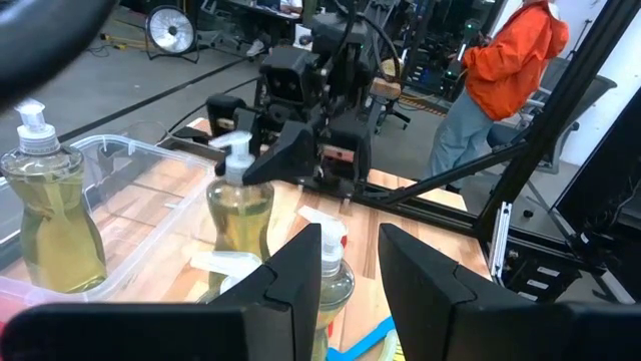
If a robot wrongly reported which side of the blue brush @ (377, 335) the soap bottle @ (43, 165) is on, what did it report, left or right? right
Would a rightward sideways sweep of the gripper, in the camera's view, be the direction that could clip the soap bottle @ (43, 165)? no
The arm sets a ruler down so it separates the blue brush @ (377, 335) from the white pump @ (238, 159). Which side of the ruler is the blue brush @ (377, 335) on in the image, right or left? right
